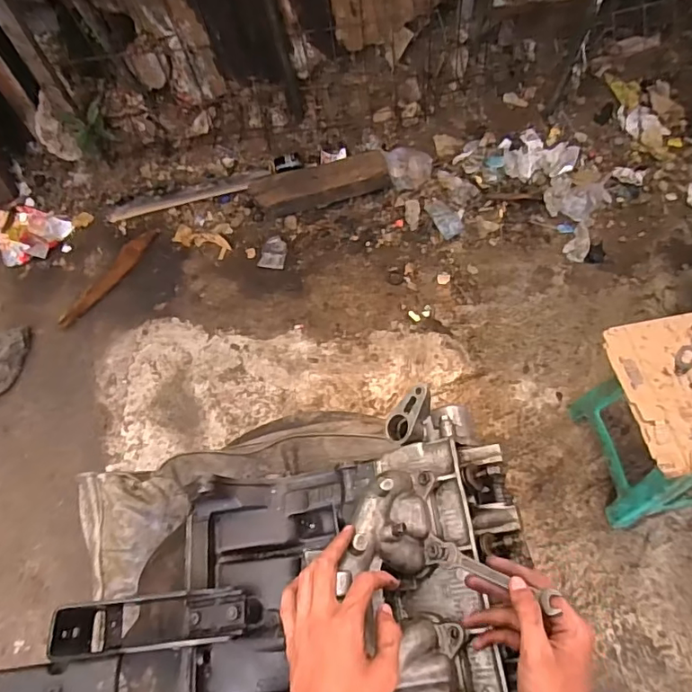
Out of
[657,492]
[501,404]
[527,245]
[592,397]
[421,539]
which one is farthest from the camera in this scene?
[527,245]

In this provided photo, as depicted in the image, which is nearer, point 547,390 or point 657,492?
point 657,492

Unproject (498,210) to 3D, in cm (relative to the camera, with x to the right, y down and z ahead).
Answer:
(47.5, -42.2, 161.1)

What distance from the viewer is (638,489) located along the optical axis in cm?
114.6

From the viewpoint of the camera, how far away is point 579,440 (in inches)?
53.32

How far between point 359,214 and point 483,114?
0.506 meters

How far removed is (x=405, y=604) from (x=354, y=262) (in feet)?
3.921

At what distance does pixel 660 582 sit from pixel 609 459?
293mm

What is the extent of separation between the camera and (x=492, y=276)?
5.056ft

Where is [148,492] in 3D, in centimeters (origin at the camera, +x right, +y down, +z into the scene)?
(-29.0, 21.4, 75.9)

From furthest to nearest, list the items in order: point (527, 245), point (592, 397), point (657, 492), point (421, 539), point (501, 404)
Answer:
point (527, 245) > point (501, 404) > point (592, 397) > point (657, 492) > point (421, 539)

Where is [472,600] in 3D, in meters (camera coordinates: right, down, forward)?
(0.122, 0.246, 0.499)

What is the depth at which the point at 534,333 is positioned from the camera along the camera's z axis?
147.0 centimetres

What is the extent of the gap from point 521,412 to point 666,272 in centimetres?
60.3

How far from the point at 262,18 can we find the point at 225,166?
492 mm

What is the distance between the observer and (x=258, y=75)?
1.498 metres

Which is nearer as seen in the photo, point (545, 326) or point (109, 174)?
point (545, 326)

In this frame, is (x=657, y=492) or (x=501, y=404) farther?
(x=501, y=404)

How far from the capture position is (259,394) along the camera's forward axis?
144.8 cm

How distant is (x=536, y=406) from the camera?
1.407 meters

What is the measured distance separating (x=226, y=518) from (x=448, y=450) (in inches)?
10.95

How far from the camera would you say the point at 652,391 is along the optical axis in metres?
0.927

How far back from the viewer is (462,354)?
1.471m
